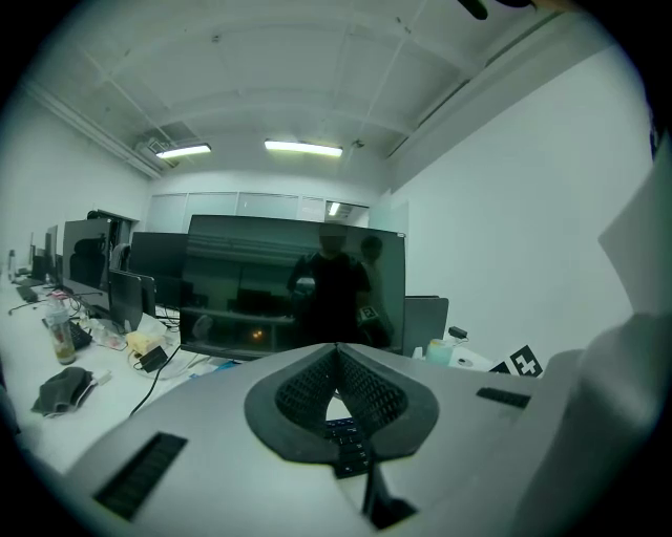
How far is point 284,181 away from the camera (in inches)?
121.98

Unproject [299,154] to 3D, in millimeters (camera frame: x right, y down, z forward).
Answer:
(-815, -2551, 3086)

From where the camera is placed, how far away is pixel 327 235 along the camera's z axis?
0.42m

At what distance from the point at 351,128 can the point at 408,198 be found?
1.93 m

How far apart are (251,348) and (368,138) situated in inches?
164.17

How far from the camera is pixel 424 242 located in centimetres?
200.3

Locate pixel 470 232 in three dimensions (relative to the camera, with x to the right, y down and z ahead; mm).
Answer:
(1376, -360, 1312)

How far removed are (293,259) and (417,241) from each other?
222.1cm

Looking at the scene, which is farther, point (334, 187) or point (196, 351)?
point (334, 187)

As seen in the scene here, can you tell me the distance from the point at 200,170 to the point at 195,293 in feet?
14.36

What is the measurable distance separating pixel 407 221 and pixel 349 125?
7.518 feet

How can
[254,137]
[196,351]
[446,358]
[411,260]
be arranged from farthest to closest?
1. [254,137]
2. [411,260]
3. [446,358]
4. [196,351]

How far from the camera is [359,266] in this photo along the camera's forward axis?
429mm

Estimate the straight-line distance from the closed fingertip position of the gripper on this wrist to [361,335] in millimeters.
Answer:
333

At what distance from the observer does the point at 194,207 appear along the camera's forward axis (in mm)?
2805

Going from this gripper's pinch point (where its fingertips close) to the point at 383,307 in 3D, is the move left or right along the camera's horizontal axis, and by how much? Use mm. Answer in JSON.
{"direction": "right", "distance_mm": 127}

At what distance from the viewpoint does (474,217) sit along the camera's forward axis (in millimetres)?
1269

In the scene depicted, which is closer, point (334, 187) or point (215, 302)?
point (215, 302)

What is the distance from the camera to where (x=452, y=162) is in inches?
59.06

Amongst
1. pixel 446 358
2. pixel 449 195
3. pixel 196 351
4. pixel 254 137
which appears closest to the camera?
pixel 196 351

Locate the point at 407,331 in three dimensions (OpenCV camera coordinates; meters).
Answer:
(0.266, 0.239, 0.533)

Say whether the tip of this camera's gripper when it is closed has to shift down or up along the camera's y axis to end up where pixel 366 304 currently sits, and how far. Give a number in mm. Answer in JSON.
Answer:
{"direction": "down", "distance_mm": 49}

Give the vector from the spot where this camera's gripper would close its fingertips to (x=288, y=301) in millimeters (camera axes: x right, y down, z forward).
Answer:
(-129, 33, 277)

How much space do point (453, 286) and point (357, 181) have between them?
297.4cm

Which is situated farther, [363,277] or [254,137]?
[254,137]

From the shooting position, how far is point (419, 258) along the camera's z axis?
2.09m

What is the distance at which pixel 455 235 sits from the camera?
4.975 ft
